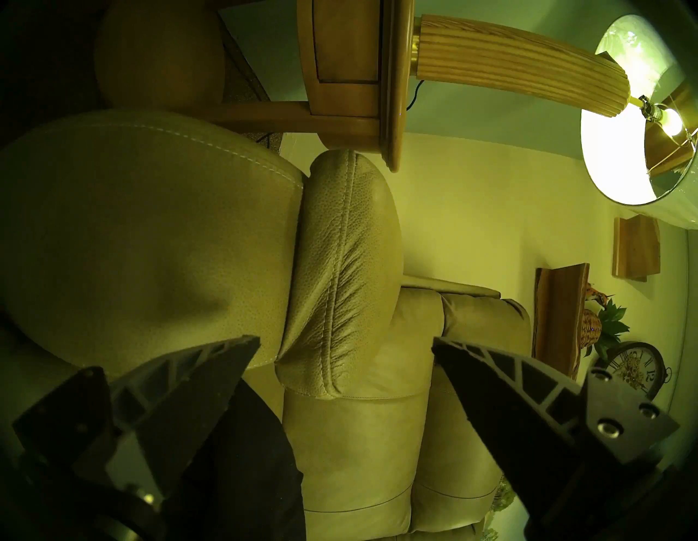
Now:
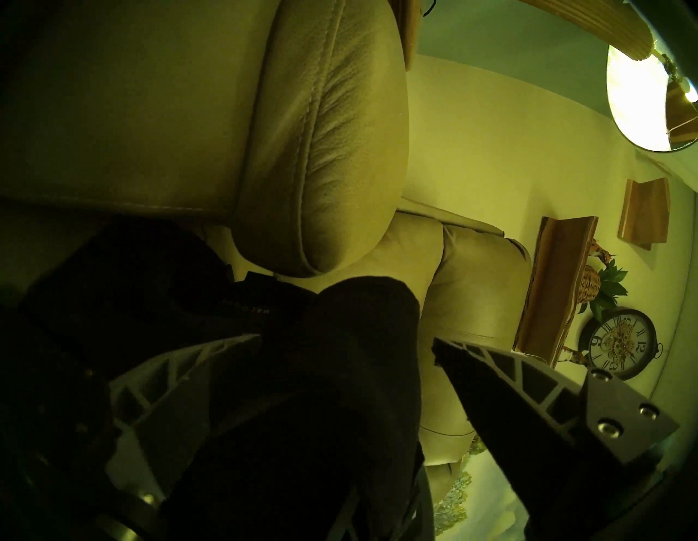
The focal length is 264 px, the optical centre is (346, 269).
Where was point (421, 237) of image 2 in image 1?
[422, 310]
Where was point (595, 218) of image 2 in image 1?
[586, 265]
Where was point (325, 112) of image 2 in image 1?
[342, 285]
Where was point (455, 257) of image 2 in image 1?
[456, 325]
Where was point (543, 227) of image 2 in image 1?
[538, 278]
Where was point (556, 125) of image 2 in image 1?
[537, 179]
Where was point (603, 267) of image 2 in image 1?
[602, 309]
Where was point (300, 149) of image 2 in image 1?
[326, 313]
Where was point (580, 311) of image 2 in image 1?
[586, 355]
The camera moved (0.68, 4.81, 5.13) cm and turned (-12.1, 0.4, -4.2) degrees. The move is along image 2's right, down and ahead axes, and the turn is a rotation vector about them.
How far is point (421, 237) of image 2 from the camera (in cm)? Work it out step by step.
In image 1: (422, 310)
Lens distortion: small
Without the rotation = (422, 310) rotated by (12.1, -0.4, 4.2) degrees = (418, 259)
Disparity in y = 259 - 237 = 22 px
Pixels from centre = 259 - 269 = -10 px
Depth = (focal length × move down - pixels from centre × move ahead) / disparity = (264 × 4.81 - (-10) × 5.13) / 22 = (1269.84 - (-51.3)) / 22 = 1321.14 / 22 = 60.1 cm
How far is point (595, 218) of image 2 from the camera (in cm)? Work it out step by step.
In image 1: (586, 265)
Lens distortion: too large to triangulate
Estimated depth ≈ 81.5 cm
